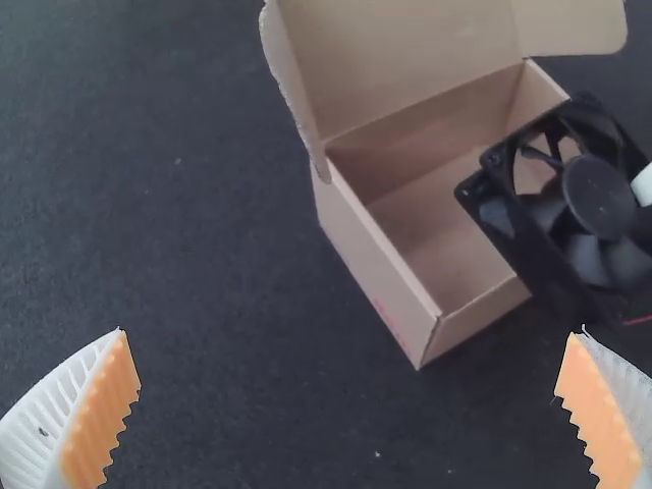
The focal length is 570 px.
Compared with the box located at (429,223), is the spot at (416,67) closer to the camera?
yes
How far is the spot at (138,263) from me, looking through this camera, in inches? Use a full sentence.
The estimated depth of the spot at (138,263) from the camera is 15.1 inches.
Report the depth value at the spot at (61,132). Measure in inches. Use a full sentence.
From the viewpoint of this photo, the spot at (61,132) is 17.5 inches away.
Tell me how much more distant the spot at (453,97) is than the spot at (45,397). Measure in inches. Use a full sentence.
The range offset of the spot at (453,97) beyond the spot at (45,397) is 10.2 inches.
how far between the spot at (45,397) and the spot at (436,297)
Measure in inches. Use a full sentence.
Measured point to point, the spot at (45,397) and the spot at (436,297) are 11.8 inches apart.
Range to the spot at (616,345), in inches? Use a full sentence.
Judging by eye, the spot at (616,345) is 13.8 inches from the camera.
